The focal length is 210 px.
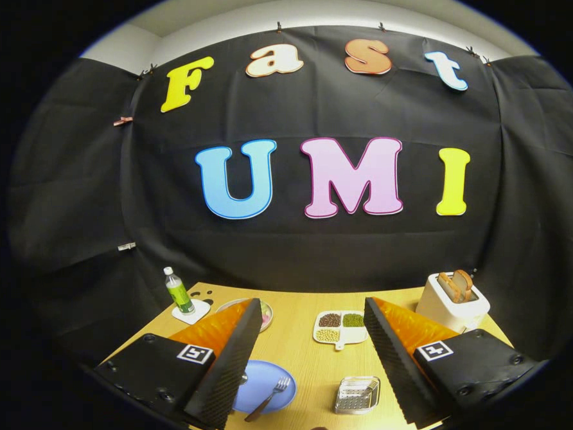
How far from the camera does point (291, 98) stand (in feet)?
2.139

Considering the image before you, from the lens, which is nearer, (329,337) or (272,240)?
(329,337)

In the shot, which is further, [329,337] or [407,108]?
[407,108]

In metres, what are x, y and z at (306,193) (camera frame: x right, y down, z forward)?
(0.068, -0.083, 0.713)

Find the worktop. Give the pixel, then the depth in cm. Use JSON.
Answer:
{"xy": [309, 346], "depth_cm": 45.9}

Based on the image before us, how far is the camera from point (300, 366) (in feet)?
1.255

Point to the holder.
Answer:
(357, 395)

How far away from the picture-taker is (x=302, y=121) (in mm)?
664

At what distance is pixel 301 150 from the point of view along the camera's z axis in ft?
2.250

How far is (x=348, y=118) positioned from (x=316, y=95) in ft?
0.507

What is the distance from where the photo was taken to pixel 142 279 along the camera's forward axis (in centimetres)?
85.7

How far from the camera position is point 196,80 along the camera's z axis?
70.3 cm

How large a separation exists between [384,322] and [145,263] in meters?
1.156

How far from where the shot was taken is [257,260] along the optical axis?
0.801 m

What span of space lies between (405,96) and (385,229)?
596mm

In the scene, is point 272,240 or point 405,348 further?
point 272,240

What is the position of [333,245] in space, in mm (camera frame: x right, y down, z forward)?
(165, 124, 731)

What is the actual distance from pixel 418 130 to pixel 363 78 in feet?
1.003

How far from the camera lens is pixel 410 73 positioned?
54.1cm

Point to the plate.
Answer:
(263, 385)
